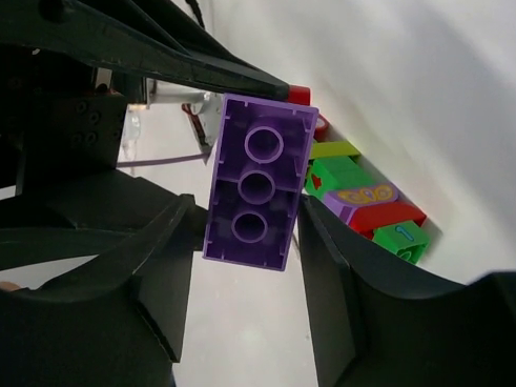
What's the along-axis gap between the gripper tips and the purple brick seen at (256, 180) in centimeters? Answer: 0.6
How far does the purple brick seen at (256, 180) sit to either side of the jaws in centimeters? Count right as positive. Answer: 0.4
